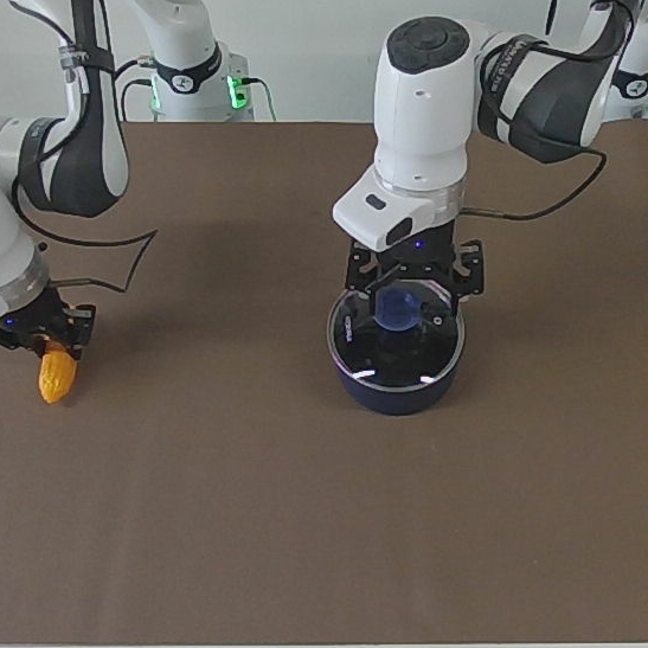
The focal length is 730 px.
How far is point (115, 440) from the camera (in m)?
0.905
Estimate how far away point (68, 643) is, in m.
0.773
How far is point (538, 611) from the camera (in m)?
0.795
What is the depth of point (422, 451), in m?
0.902
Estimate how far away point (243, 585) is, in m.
0.807
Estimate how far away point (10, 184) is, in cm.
72.9
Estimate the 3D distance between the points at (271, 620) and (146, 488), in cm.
21.7
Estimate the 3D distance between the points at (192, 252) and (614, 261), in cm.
62.5
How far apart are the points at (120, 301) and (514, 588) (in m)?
0.641
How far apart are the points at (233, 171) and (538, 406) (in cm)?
60.3
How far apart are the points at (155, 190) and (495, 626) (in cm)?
79.0
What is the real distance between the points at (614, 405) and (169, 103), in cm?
94.4
